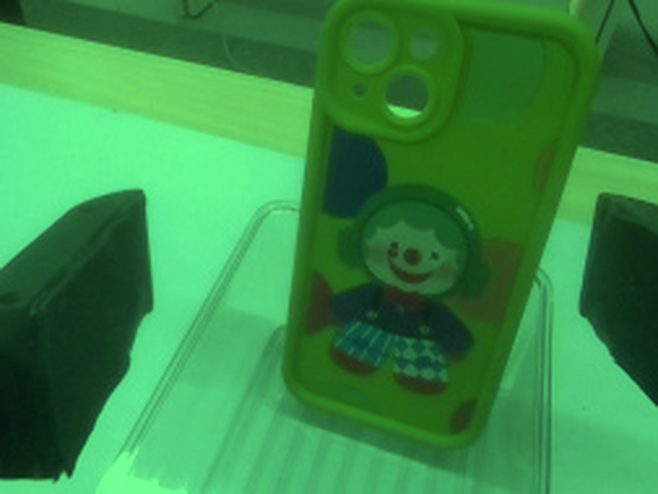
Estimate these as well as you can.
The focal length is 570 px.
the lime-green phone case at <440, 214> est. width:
8 centimetres
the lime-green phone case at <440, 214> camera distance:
17 centimetres
